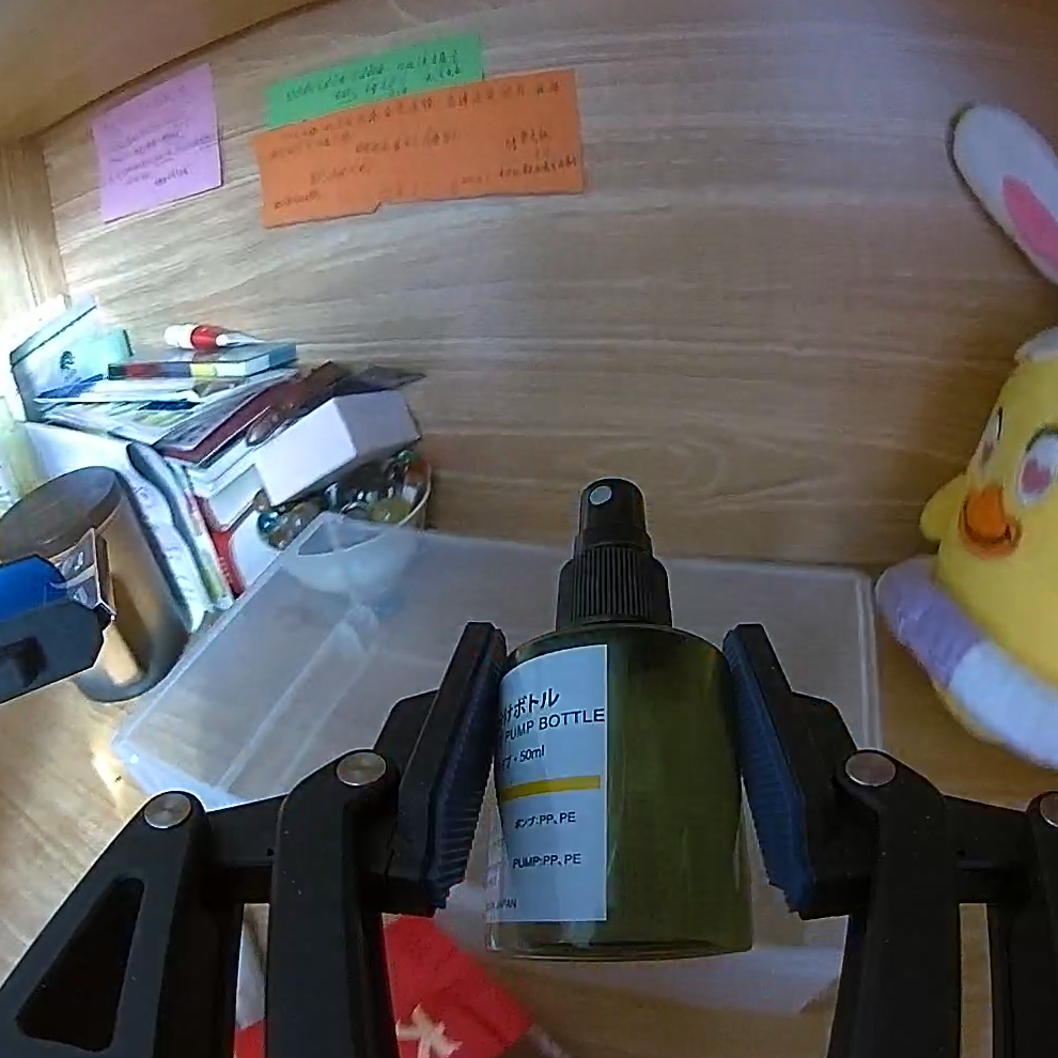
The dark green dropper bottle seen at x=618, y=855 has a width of 3.5 cm.
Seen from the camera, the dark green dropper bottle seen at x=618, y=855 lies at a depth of 7.7 cm.
